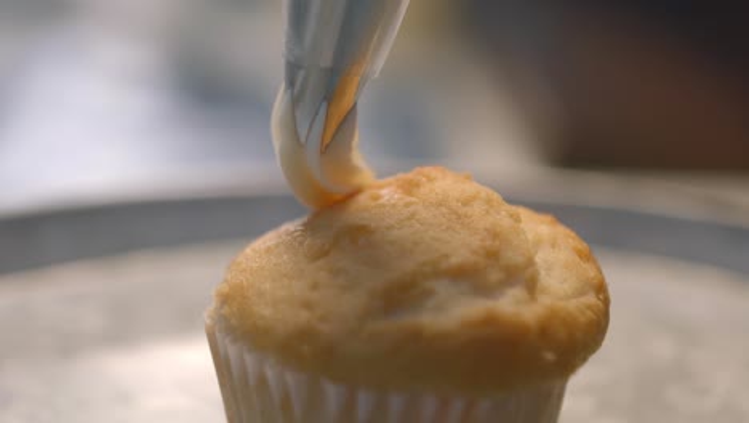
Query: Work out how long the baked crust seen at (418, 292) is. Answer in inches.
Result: 2.7in or so.
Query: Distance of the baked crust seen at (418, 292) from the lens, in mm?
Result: That's 248mm.
